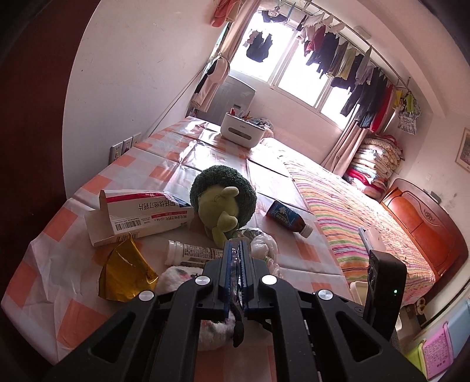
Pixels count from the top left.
Camera-frame coordinates of the green broccoli plush (x right, y down, z forward), in millimetres?
(-17, -2, 254)
Where in 3D space is the yellow wrapper, relative to the camera? Use the camera axes x right, y down, z forward and give the answer in millimetres.
(-106, 73, 142)
